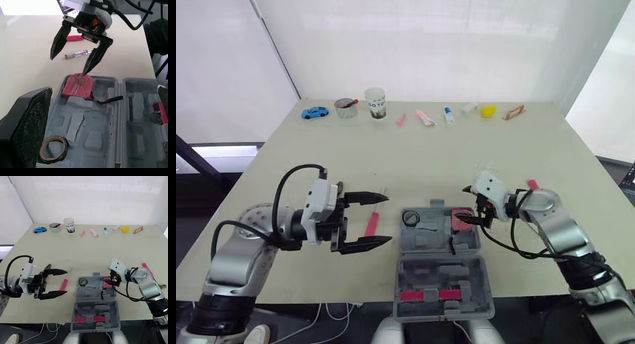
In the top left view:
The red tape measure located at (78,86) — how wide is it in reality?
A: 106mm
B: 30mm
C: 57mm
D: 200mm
C
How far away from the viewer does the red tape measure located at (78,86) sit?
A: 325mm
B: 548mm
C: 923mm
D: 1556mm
A
